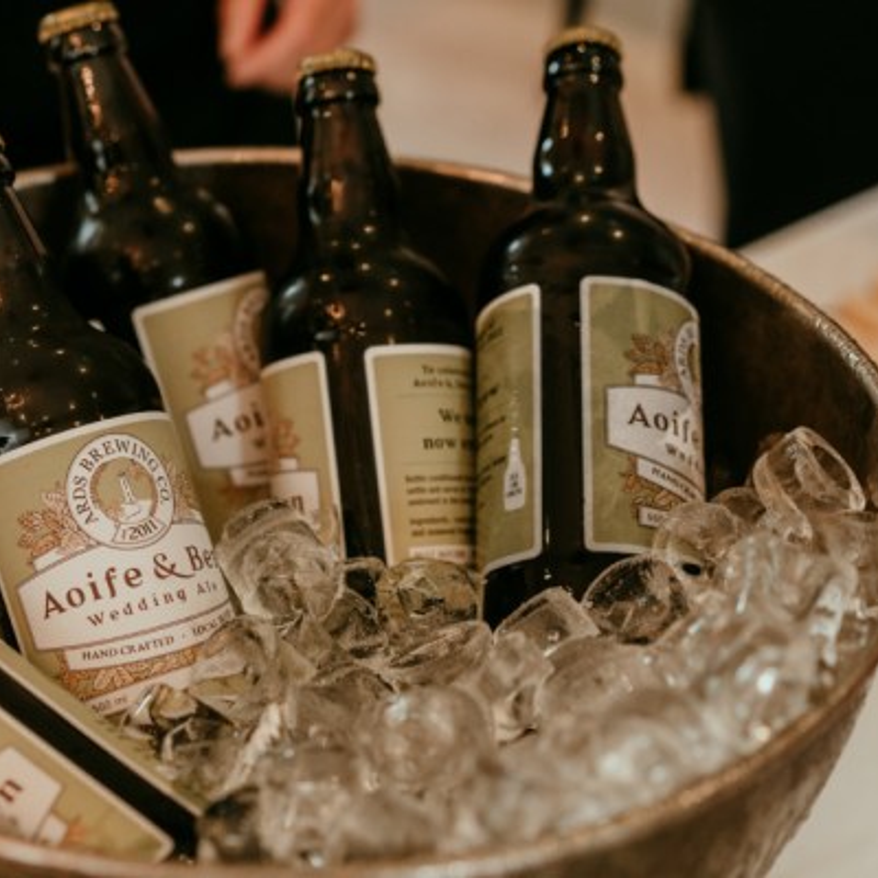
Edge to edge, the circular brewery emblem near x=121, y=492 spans 3.7 cm.
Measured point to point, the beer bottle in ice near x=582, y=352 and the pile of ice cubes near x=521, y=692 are 13.2 cm apart.
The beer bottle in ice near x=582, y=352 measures 7.5 cm across.
